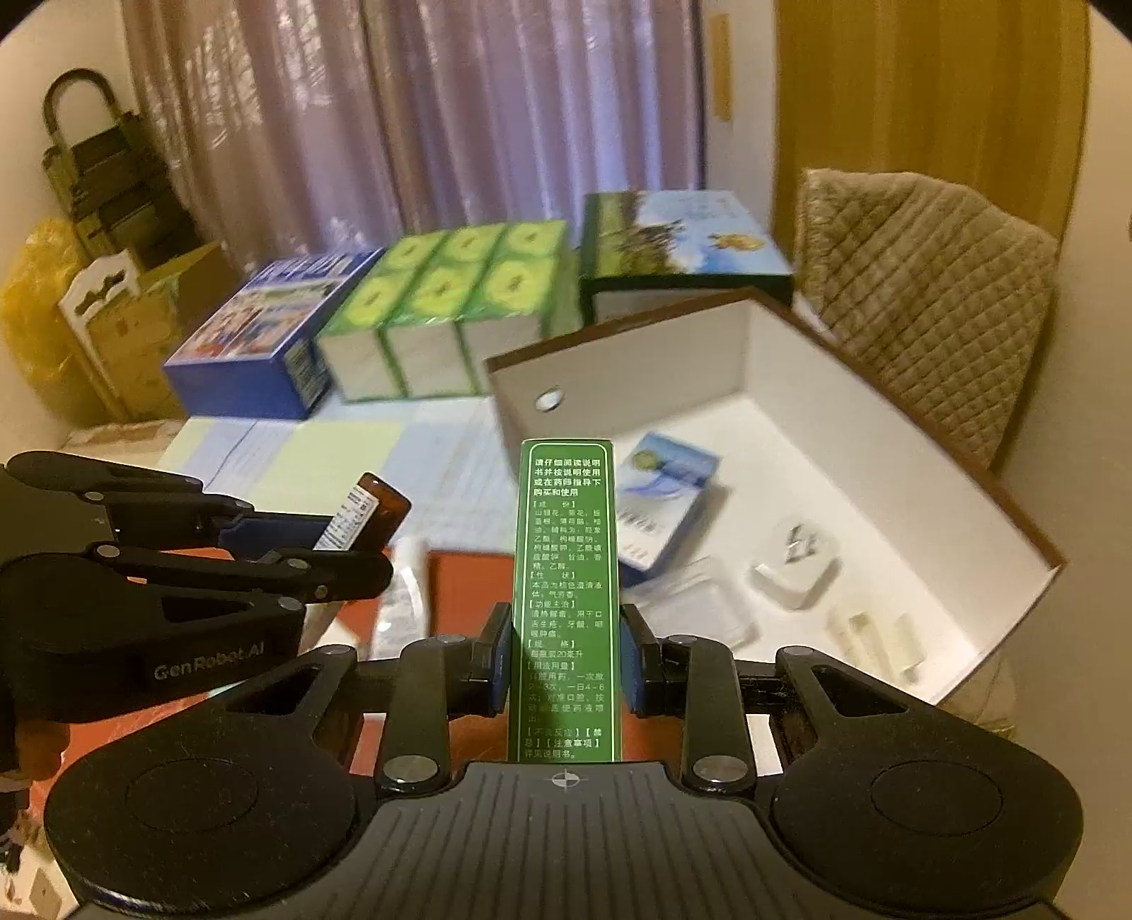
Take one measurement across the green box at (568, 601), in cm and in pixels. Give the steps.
Real span ≈ 2.6 cm
Edges: (513, 601), (618, 601)
Span in pixels = 618 - 513 = 105 px
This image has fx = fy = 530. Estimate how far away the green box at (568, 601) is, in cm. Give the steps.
Depth = focal length * real span / span in pixels = 530 * 2.6 / 105 = 13.1 cm
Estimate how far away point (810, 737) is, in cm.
6.4
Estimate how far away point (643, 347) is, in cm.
41.9
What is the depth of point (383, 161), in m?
1.280
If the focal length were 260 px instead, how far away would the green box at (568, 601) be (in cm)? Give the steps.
Depth = focal length * real span / span in pixels = 260 * 2.6 / 105 = 6.4 cm
